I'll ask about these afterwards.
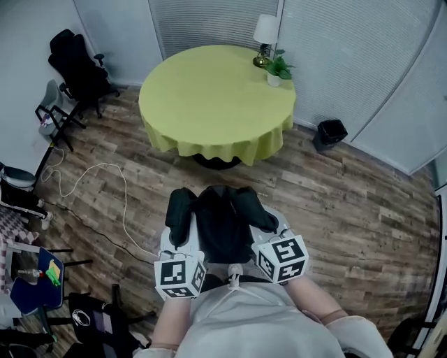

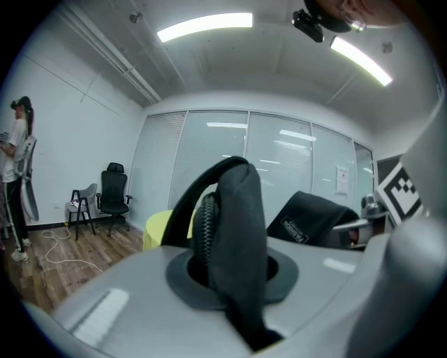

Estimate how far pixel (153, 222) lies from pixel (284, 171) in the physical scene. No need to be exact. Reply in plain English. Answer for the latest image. 1.7 m
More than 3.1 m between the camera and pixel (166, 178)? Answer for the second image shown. nope
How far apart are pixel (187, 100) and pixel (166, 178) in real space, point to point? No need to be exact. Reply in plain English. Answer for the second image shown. Just about 1.6 m.
